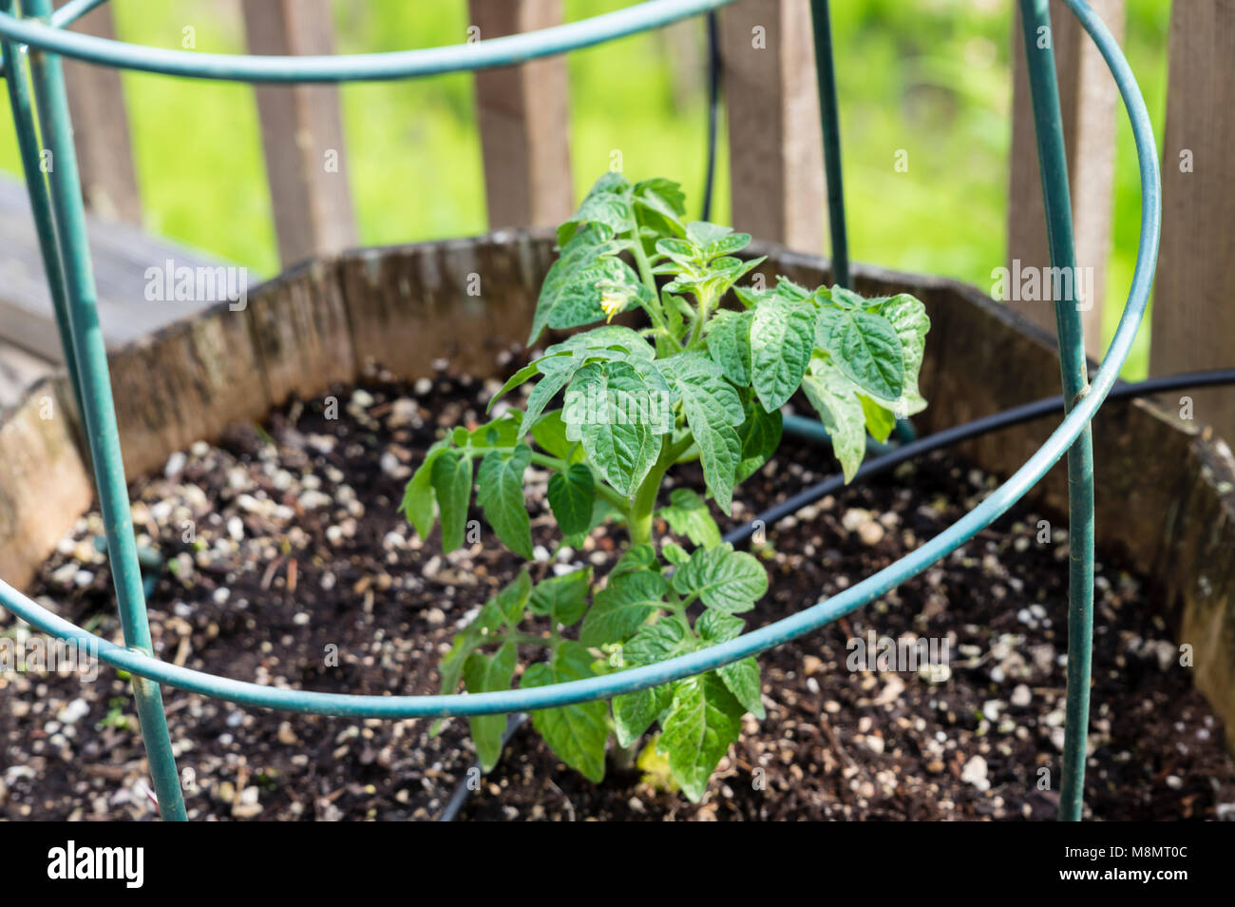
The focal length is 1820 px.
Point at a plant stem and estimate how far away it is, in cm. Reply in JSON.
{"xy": [651, 492], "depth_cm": 65.2}
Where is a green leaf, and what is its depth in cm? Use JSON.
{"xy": [711, 420], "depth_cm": 57.0}
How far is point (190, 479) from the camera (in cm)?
86.6
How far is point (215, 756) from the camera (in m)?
0.739
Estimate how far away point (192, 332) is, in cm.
85.7
